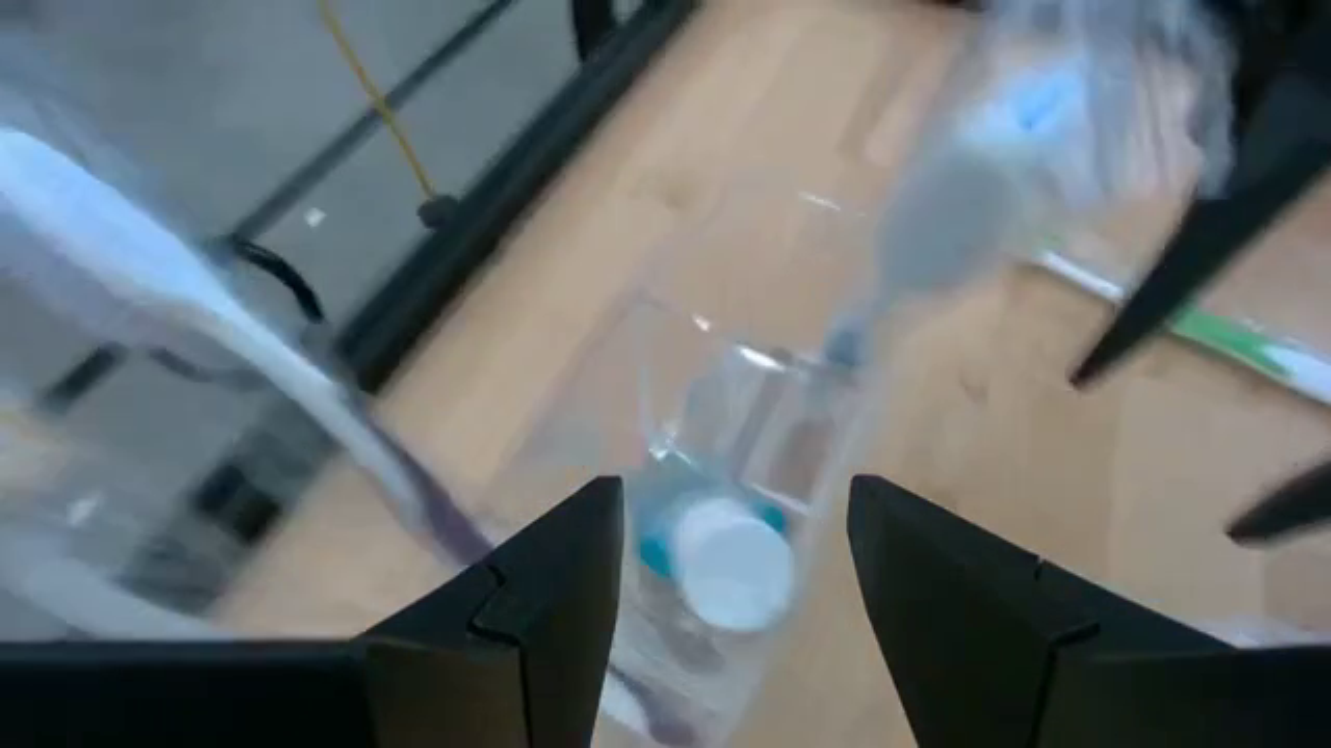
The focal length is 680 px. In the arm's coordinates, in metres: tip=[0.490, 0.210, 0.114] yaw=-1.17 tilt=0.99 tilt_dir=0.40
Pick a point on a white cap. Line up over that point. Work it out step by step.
White cap: pixel (733, 557)
Going straight down, the gripper lands at: (726, 545)
Offset right in the image ≈ 0.001 m
Offset up in the image ≈ -0.001 m
Image right, in the arm's axes = (cos(yaw), sin(yaw)) = (cos(-1.17), sin(-1.17)) = (0.390, -0.921)
Image up, in the arm's axes = (-sin(yaw), cos(yaw)) = (0.921, 0.390)
Move = offset right × image right + offset up × image up = 0.001 × (0.390, -0.921) + (-0.001) × (0.921, 0.390) = (-0.001, -0.001) m
New position = tip + move = (0.490, 0.210) + (-0.001, -0.001) = (0.489, 0.209) m
Distance to move = √((-0.001)² + (-0.001)²) = 0.001 m
Lined up already (within 0.02 m)? 0.001 < 0.02, so yes
